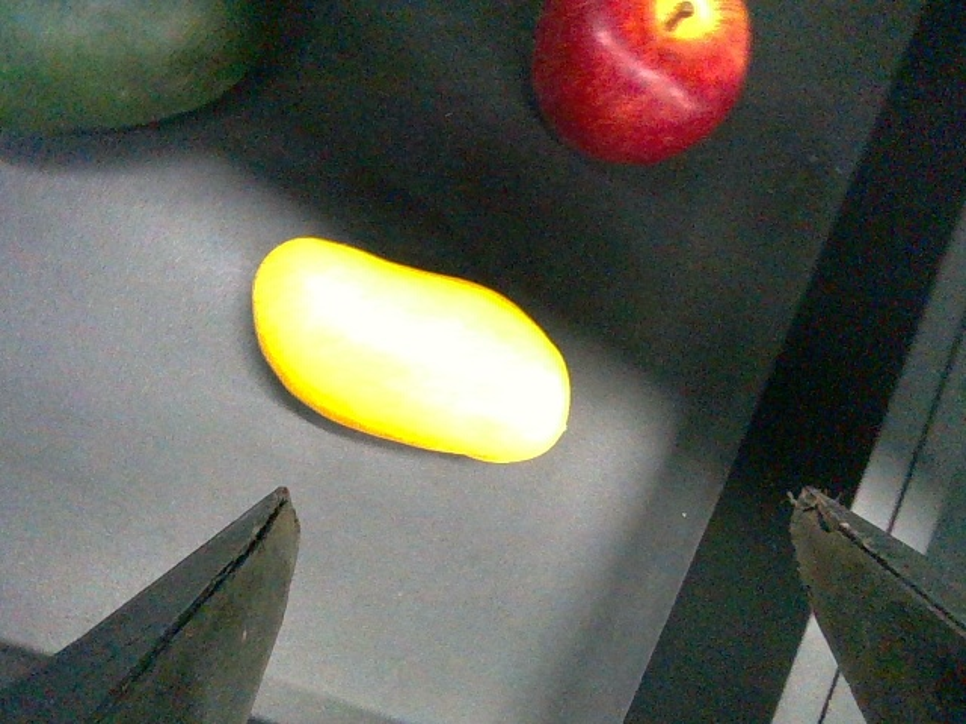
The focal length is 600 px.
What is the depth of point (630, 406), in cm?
27.4
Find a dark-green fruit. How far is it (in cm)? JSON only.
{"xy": [106, 52], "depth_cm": 17.2}
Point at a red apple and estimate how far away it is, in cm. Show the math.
Pixel: (642, 68)
Edges: (533, 82), (744, 82)
Size in the image = 744 - 533 = 211 px
Physical size ~ 8.0 cm
Distance from the camera = focal length * physical size / size in the image = 600 * 8.0 / 211 = 22.7 cm
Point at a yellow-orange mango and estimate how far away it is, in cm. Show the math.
Pixel: (409, 352)
Edges: (252, 308), (569, 402)
Size in the image = sqrt((569 - 252)**2 + (402 - 308)**2) = 331 px
Physical size ~ 11.3 cm
Distance from the camera = focal length * physical size / size in the image = 600 * 11.3 / 331 = 20.5 cm
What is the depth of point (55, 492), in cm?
20.5
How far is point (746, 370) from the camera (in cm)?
29.5
